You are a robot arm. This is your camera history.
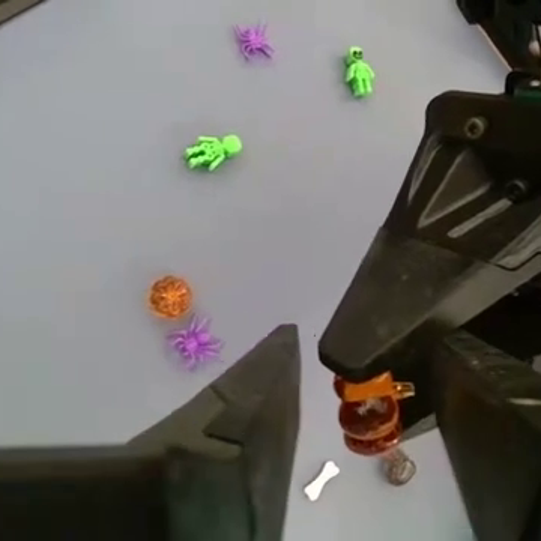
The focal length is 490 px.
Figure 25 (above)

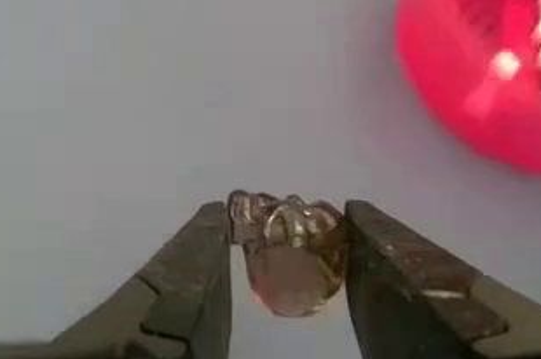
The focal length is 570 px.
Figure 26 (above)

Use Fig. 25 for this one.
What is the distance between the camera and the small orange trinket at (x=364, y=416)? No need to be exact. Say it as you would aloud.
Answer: four inches
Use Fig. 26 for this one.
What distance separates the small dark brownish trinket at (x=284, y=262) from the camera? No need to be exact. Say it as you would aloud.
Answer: four inches
